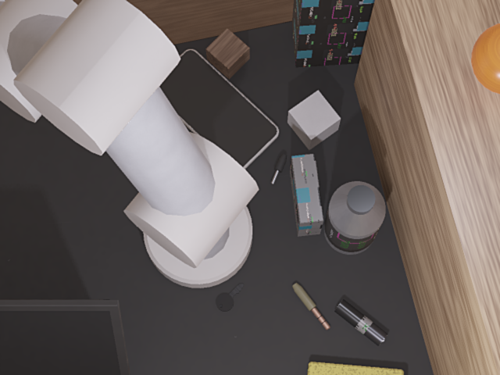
How far is point <84, 158> from me, looking through this camera?
1.4 m

Checking: how far is the block at <313, 119> from my camera right now?
1.4 m

Tell me the distance from the viewpoint to the battery at <361, 323>.
1.3 m

Give me the range from the camera to the cube at <227, 53>.
1.4 m

The box at <306, 194> and the cube at <227, 53>: distance?
0.2 m

Depth estimate for point <37, 274>, please.
1.4 m

Is point <227, 10> less than 1.5 m out from the lens? (yes/no)
No

What is the Euclidean distance between point <338, 314> and the block at <313, 119>?
0.2 m

